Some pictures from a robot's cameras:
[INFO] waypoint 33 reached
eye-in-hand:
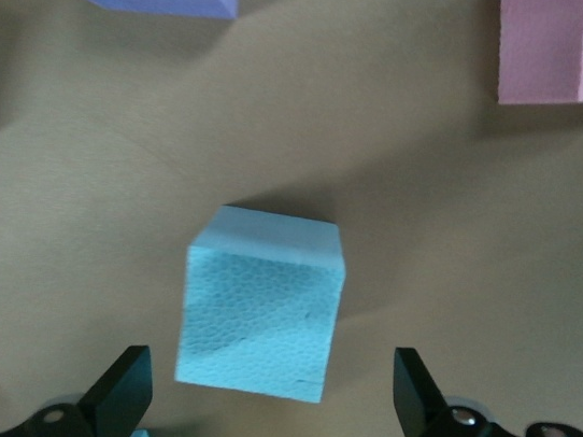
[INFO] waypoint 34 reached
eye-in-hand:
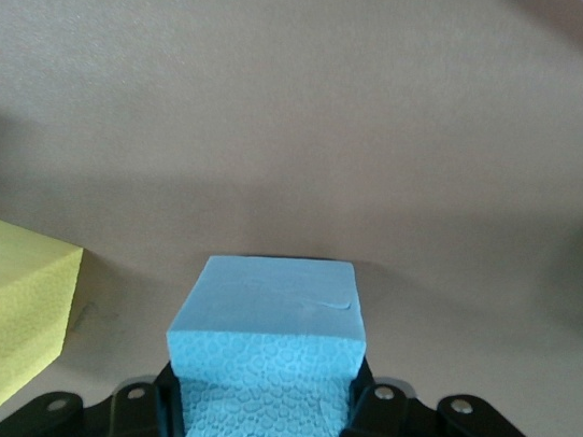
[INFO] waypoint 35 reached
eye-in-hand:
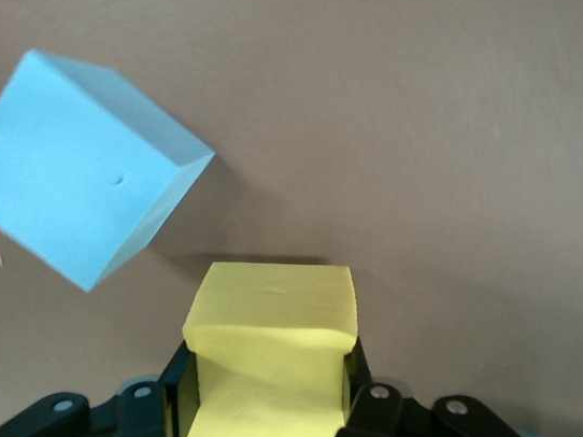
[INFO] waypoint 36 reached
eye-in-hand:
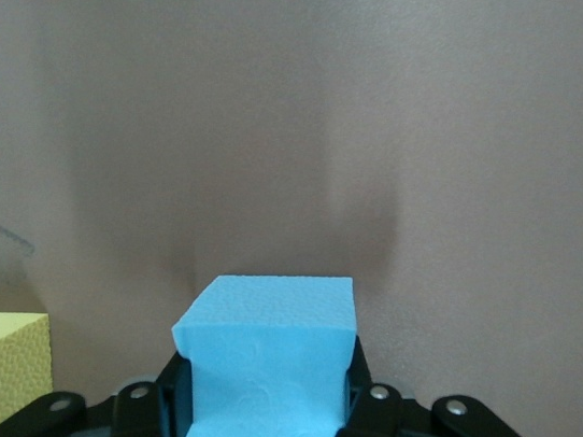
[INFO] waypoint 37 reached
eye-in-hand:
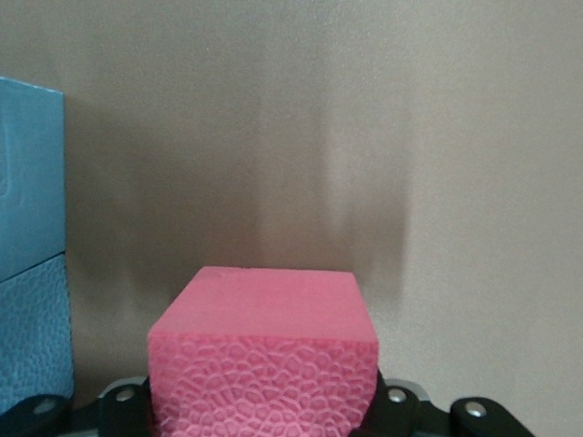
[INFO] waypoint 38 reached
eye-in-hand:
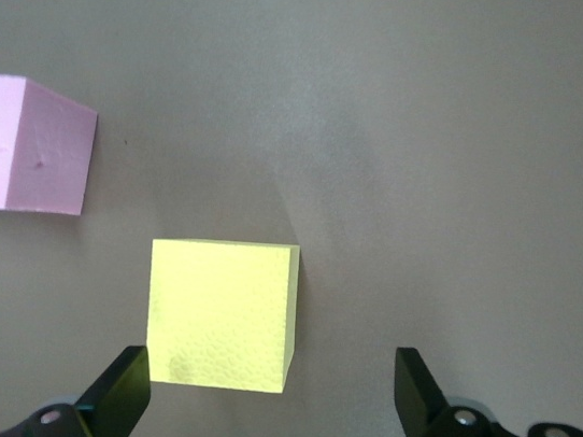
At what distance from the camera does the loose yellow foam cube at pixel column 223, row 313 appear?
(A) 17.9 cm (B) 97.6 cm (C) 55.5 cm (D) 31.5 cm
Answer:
A
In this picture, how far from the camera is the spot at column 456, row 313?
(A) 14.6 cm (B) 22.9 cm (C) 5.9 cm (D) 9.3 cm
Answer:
B
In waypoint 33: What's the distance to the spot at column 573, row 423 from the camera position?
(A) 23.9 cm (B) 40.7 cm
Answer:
A
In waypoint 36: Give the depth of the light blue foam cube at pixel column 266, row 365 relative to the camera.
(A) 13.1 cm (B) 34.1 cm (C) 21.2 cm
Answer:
A
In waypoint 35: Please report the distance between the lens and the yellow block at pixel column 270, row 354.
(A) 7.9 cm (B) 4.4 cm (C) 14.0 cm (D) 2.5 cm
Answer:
C
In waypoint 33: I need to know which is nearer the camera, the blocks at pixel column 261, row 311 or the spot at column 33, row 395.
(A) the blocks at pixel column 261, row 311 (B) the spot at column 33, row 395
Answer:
A
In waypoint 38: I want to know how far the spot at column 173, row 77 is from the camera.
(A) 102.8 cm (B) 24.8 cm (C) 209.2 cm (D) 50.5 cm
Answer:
B
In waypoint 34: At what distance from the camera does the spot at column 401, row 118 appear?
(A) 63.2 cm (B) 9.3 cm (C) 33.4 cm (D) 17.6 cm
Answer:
D
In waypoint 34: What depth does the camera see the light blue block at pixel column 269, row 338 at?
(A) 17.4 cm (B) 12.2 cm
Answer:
B
